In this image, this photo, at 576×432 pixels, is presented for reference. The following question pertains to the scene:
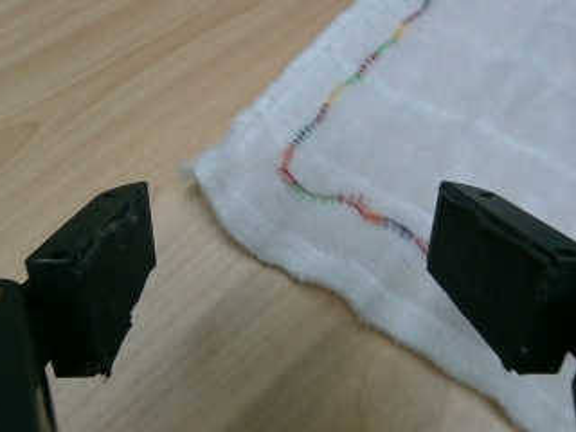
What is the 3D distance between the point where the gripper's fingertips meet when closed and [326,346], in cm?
4.1

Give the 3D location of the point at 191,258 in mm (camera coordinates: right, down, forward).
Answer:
(-33, 15, 134)

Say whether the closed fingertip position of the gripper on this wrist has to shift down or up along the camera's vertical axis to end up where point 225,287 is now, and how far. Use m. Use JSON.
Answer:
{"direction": "down", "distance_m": 0.022}

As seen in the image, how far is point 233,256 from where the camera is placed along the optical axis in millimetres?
134

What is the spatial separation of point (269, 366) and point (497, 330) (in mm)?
65

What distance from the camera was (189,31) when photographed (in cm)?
18.7

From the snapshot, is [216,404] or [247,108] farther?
[247,108]

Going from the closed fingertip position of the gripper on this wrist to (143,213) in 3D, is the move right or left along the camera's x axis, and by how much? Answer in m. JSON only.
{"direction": "left", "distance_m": 0.039}

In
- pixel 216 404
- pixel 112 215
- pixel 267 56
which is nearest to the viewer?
pixel 112 215

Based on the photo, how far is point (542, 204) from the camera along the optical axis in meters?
0.148

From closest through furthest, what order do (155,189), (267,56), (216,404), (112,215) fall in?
(112,215), (216,404), (155,189), (267,56)

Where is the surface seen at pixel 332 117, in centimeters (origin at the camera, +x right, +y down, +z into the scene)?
(1.8, -4.1, 16.4)

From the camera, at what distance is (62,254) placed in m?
0.066

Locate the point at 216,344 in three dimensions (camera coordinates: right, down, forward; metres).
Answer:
(-0.022, 0.040, 0.121)

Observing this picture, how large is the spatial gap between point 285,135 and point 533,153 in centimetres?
9.8

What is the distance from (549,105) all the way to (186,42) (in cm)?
16.4

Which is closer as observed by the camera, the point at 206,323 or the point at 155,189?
the point at 206,323

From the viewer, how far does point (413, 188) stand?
0.490ft

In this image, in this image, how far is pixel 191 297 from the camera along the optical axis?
0.417ft

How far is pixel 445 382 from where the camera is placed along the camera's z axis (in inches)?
4.67

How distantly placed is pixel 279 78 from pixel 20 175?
0.114 m

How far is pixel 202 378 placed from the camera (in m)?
0.116

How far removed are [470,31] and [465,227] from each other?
0.478 ft

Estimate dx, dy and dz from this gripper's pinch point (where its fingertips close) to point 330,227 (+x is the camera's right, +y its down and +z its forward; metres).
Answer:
(0.011, 0.002, 0.029)

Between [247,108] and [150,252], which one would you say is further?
[247,108]

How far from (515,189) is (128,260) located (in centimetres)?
13.9

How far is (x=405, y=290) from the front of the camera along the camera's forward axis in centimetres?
13.1
